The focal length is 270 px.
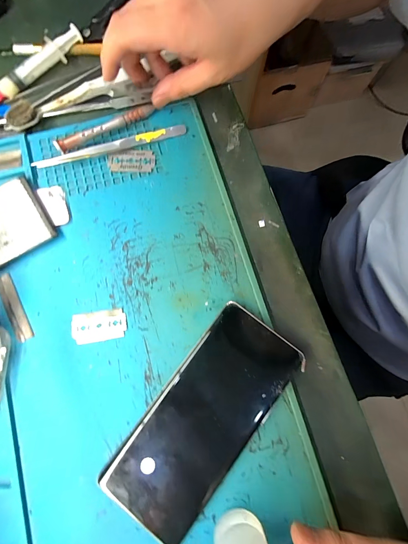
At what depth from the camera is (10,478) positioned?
7.52 inches

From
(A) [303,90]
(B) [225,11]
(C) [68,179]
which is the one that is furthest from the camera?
(A) [303,90]

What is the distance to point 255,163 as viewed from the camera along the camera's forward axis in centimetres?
25.1

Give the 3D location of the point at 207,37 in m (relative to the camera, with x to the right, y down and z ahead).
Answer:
(0.003, -0.164, 0.191)

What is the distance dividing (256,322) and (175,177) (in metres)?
0.146

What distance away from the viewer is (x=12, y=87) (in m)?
0.253

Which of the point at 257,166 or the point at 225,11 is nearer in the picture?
the point at 225,11

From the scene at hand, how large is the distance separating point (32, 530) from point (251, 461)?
0.526 ft

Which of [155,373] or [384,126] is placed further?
[384,126]

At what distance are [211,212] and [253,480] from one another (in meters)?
0.211

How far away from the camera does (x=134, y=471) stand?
0.188 m

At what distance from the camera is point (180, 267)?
22.8 centimetres

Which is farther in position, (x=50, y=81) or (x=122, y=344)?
(x=50, y=81)

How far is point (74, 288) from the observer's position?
0.223 metres

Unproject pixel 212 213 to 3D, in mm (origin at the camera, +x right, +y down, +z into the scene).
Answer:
(8, -51, 237)

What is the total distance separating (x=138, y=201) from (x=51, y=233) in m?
0.076

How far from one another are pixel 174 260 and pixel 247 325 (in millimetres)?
81

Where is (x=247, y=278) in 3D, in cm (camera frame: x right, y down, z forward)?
(3.6, 0.6, 22.6)

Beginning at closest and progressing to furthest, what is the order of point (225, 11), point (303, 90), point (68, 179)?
point (225, 11), point (68, 179), point (303, 90)

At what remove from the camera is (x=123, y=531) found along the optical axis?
186 millimetres

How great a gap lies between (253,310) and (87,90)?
249 mm

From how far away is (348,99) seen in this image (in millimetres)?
1132

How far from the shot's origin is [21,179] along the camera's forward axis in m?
0.232
